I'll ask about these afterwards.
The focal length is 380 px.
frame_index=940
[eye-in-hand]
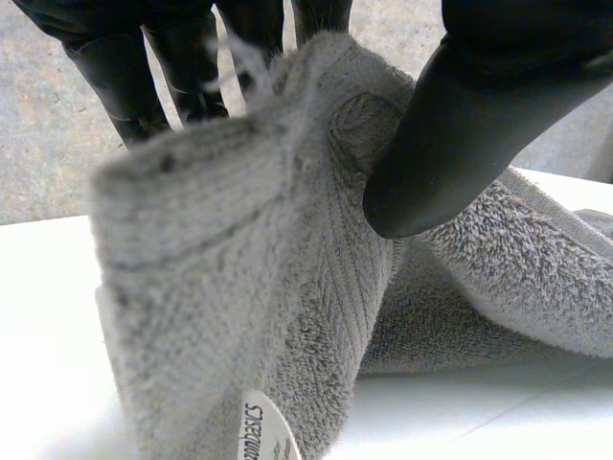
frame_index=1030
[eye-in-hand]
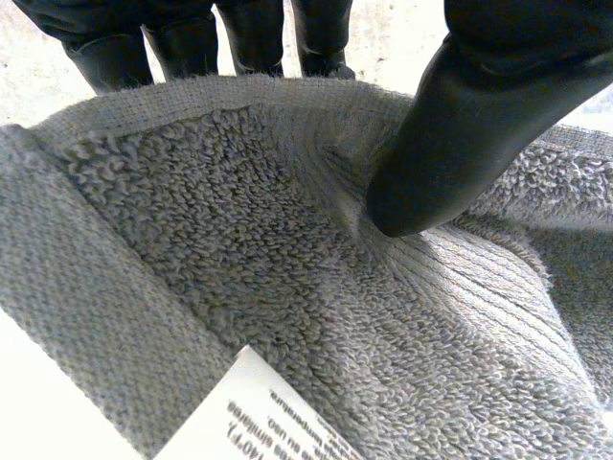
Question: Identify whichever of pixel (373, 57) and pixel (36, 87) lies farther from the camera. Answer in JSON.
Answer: {"estimate": "pixel (373, 57)"}

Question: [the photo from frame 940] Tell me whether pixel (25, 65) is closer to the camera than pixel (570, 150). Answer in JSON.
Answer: {"estimate": true}

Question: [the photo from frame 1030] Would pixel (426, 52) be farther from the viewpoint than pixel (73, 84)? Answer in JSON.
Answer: {"estimate": true}

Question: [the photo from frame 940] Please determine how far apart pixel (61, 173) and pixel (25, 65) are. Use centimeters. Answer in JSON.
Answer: {"estimate_cm": 14.3}

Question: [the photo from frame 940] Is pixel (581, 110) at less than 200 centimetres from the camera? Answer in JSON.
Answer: {"estimate": true}

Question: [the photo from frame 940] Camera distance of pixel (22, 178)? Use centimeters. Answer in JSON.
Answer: {"estimate_cm": 51.9}

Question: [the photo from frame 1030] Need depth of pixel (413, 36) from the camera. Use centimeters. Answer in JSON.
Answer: {"estimate_cm": 61.7}

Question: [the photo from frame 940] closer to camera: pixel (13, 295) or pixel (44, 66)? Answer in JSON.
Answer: {"estimate": "pixel (13, 295)"}

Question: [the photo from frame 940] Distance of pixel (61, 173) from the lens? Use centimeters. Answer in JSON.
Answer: {"estimate_cm": 53.8}

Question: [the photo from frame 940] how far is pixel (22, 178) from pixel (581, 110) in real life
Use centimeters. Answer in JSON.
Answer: {"estimate_cm": 129.0}

